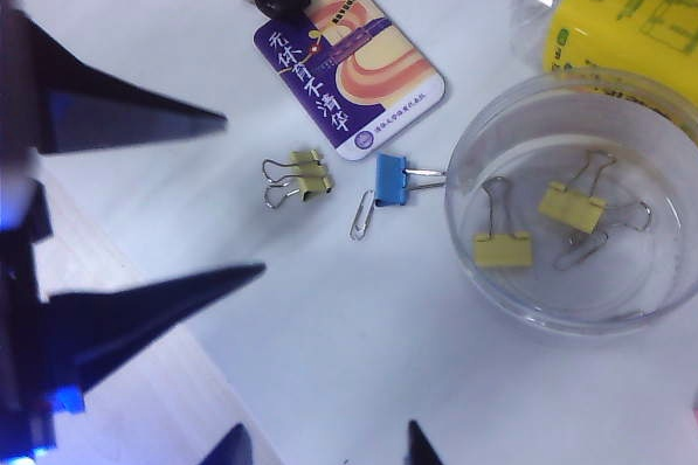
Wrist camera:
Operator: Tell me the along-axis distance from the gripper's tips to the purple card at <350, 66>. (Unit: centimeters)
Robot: Approximately 23.8 centimeters.
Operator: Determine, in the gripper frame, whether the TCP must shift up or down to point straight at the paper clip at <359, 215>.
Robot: The gripper should go down.
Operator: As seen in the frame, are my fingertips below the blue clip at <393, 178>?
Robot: Yes.
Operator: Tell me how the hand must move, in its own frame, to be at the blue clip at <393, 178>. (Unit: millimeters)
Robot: Move the gripper 12 millimeters to the right, 40 millimeters down and 179 millimeters forward.
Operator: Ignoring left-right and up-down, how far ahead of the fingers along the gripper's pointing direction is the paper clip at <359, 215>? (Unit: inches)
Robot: Close to 6.8 inches.
